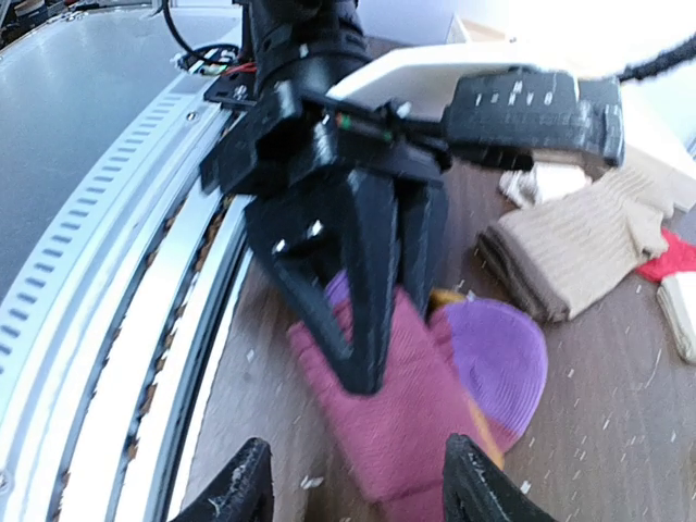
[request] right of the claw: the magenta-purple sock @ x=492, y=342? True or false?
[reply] True.
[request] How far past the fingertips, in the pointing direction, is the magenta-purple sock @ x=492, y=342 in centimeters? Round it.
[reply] 7
